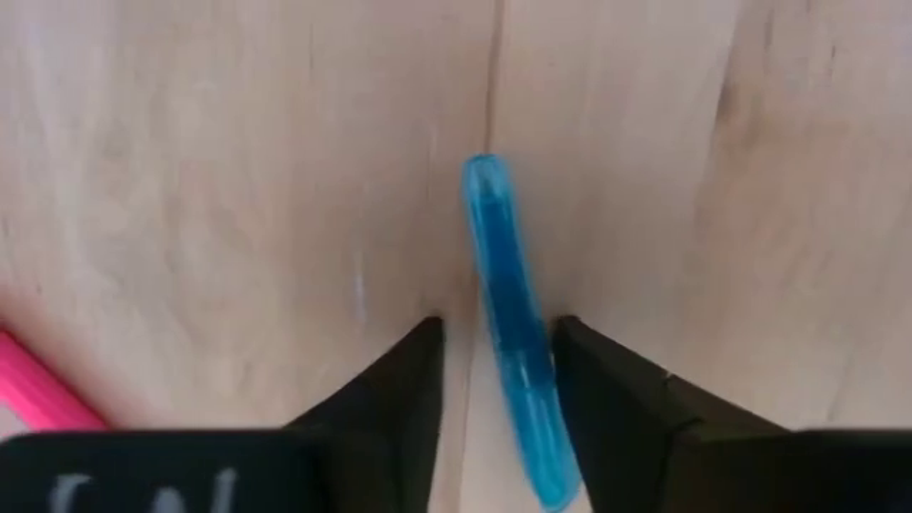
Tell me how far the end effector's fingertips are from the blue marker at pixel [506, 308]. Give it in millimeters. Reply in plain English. The Euclidean distance from the gripper fingertips to the blue marker at pixel [506, 308] is 16 mm.
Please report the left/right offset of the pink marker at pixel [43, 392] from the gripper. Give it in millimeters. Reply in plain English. The TCP must translate sideways to align with the pink marker at pixel [43, 392], by 103 mm left.
